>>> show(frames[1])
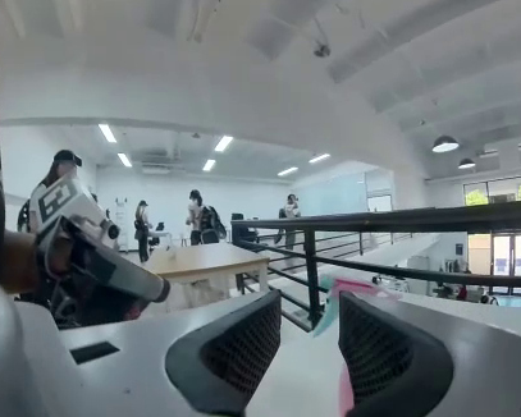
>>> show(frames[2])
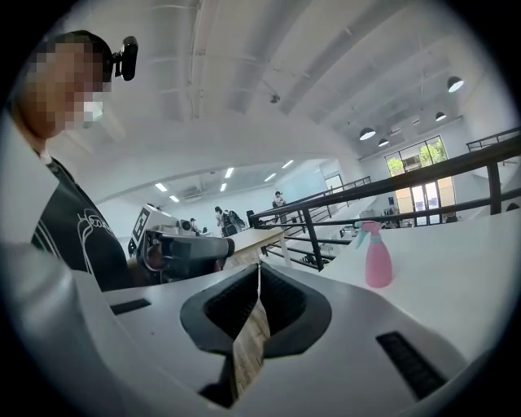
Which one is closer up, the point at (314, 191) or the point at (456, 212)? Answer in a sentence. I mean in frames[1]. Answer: Of the point at (314, 191) and the point at (456, 212), the one in front from the camera's view is the point at (456, 212).
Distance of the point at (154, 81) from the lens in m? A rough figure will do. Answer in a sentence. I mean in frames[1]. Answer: The range from the camera to the point at (154, 81) is 2.2 m.
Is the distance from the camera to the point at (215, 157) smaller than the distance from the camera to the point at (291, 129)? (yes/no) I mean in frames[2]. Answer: yes
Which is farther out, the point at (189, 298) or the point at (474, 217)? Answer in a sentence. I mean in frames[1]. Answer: Out of the point at (189, 298) and the point at (474, 217), the one further from the camera is the point at (189, 298).
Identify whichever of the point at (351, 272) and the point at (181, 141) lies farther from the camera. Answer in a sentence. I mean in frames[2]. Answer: Of the point at (351, 272) and the point at (181, 141), the one sitting further away is the point at (181, 141).
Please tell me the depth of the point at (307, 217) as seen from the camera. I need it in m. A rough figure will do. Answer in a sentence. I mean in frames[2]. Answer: The distance from the camera to the point at (307, 217) is 1.2 m.
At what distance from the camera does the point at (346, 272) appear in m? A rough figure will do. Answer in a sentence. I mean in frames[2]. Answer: Seen from the camera, the point at (346, 272) lies at a depth of 0.4 m.
